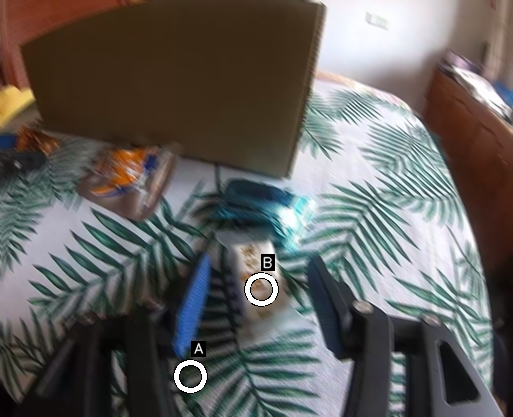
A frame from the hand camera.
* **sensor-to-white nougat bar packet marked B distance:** 11 centimetres
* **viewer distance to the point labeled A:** 9 centimetres
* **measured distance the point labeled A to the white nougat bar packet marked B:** 5 centimetres
